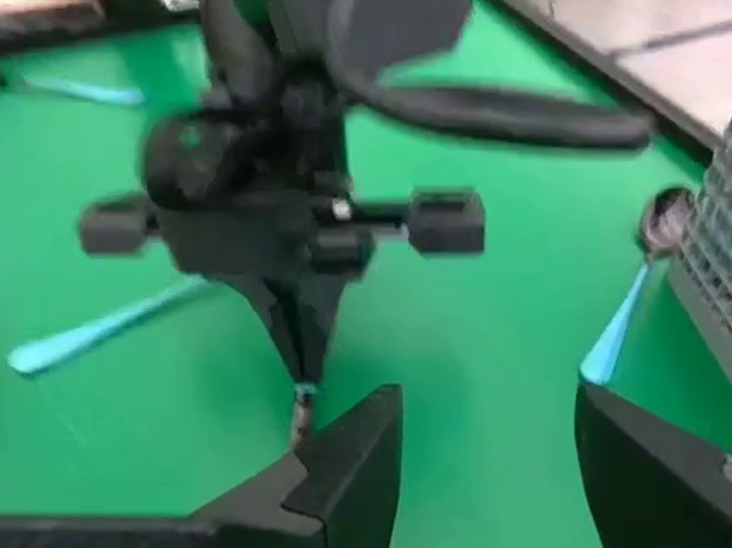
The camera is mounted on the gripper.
Q1. Relative to the blue handle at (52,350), is a rightward gripper move in the camera view a move toward or away from it?
A1. away from

Q2. Would shoving the blue handle leftward bring it closer to the middle of the picture?
A2. no

